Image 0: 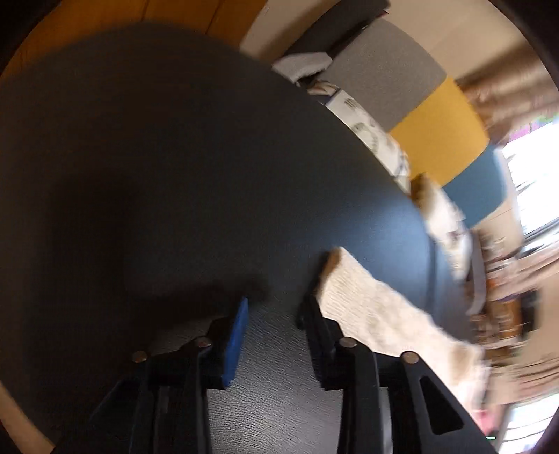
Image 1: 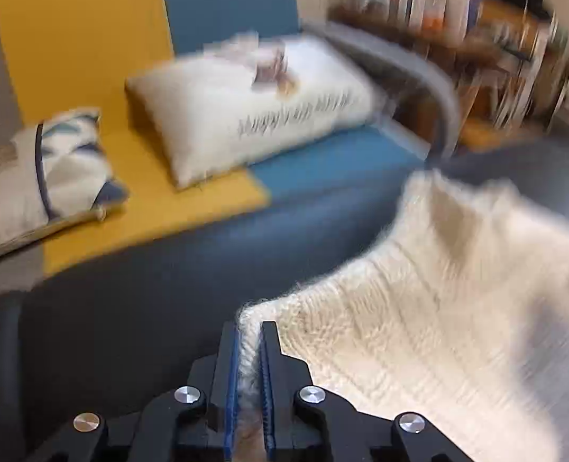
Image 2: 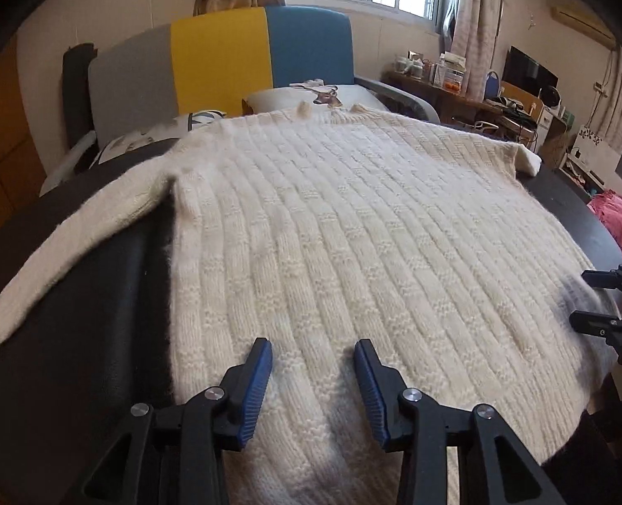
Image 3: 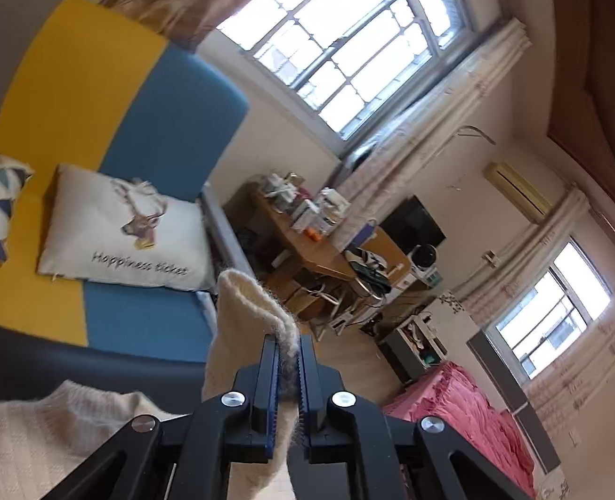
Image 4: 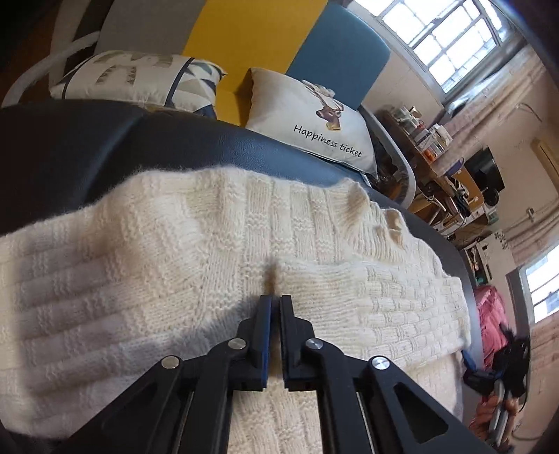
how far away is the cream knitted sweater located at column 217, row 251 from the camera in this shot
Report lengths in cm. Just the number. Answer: 12.0
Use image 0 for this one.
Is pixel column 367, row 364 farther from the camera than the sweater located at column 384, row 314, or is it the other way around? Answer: sweater located at column 384, row 314
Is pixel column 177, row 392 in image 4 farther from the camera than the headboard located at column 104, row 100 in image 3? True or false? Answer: false
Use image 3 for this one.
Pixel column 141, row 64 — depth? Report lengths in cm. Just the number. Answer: 56.7
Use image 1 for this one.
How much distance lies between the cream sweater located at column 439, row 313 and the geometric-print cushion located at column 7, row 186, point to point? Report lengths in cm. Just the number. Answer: 57.6
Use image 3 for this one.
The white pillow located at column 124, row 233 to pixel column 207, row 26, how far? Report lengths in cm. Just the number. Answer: 66.4
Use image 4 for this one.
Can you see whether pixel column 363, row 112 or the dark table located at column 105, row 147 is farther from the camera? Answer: pixel column 363, row 112
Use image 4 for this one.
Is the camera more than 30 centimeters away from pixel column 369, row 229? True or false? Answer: false
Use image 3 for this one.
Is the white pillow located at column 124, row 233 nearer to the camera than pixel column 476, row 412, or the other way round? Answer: white pillow located at column 124, row 233
